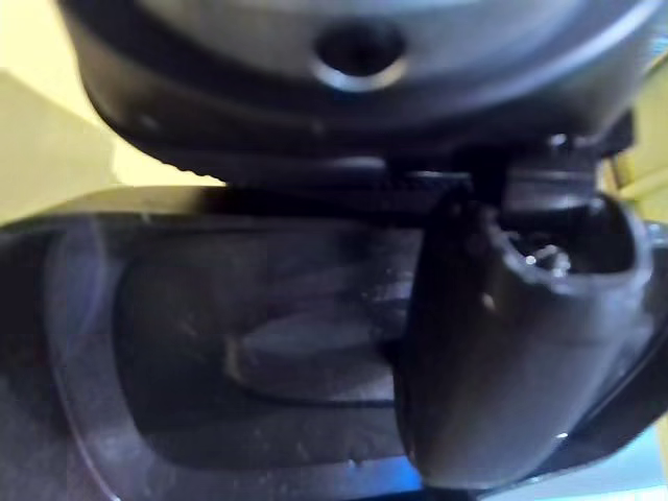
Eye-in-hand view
Query: Checking: how far is pixel column 100, row 364 from my camera right now? Reply in plain English.
Result: About 9.6 centimetres from the camera.
Query: Depth estimate for pixel column 309, row 167, please. Reply in plain English.
Result: The camera is 5.7 centimetres from pixel column 309, row 167.
Query: Distance of pixel column 549, row 349 from camera < 4 centimetres? Answer yes or no.
Result: no
